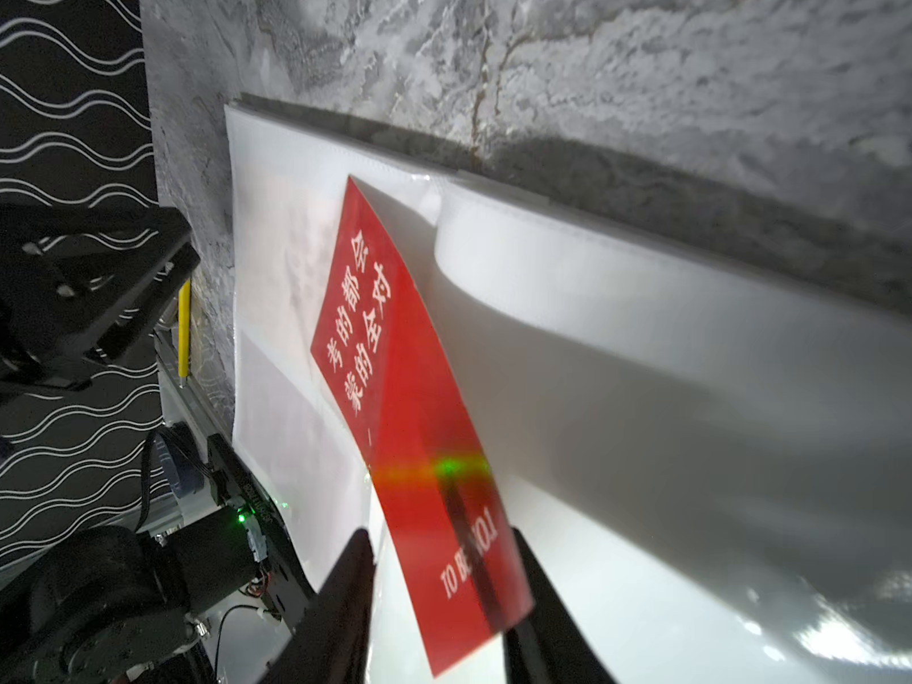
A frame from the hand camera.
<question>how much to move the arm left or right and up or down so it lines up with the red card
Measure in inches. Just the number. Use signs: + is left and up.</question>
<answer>(0.9, 0.9)</answer>
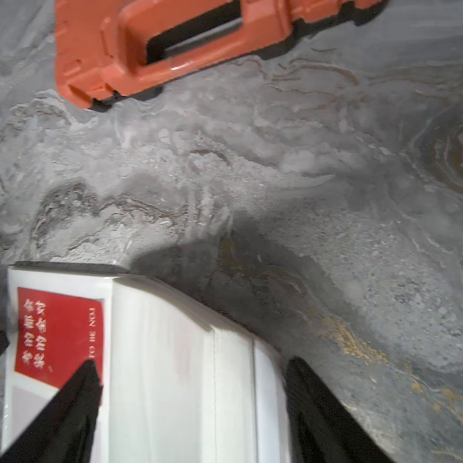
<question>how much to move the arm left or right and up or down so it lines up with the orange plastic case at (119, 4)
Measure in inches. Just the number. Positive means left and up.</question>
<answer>(2.4, 5.0)</answer>
